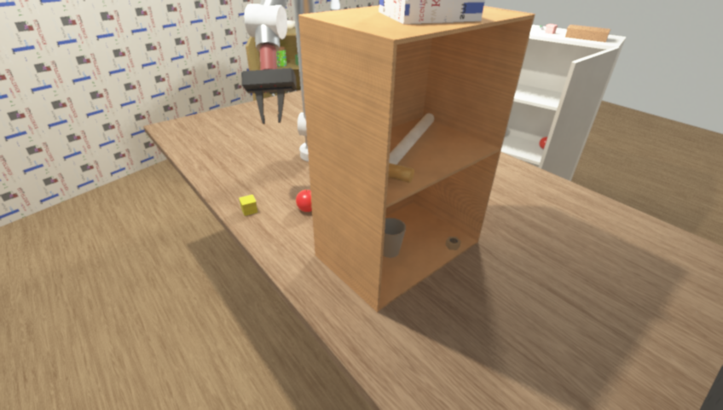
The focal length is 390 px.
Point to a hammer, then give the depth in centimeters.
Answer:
[405,148], 78.6 centimeters

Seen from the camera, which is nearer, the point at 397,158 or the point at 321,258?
the point at 397,158

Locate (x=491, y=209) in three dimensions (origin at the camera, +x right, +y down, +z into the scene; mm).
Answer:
(376, 14, 1118)

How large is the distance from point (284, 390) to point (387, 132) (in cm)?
136.2

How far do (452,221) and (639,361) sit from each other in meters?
0.484

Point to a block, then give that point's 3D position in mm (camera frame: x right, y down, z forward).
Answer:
(248, 205), at (-310, 1, 1059)

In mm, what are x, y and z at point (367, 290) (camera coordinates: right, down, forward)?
(13, 178, 803)

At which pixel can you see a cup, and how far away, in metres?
(393, 240), 0.892 metres

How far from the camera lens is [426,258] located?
0.935 metres

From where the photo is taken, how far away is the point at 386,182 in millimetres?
627

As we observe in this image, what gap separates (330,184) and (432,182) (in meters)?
0.199

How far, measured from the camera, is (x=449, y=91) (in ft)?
2.909

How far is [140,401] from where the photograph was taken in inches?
60.06

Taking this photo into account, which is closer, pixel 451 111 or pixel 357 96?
pixel 357 96

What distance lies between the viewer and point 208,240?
7.626ft

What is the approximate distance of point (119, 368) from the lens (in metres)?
1.637

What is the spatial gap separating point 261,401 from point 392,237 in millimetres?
1063

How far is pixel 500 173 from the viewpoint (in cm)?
128.8

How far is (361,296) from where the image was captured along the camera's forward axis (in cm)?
83.4
